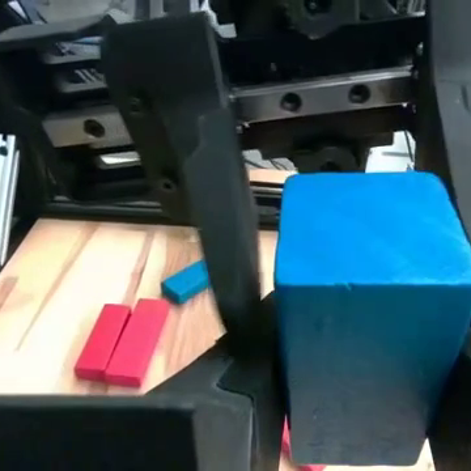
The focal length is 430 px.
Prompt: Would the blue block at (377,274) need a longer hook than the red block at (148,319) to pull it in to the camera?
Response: no

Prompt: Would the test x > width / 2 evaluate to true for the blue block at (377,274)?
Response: yes

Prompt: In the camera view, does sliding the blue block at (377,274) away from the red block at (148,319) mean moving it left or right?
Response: right

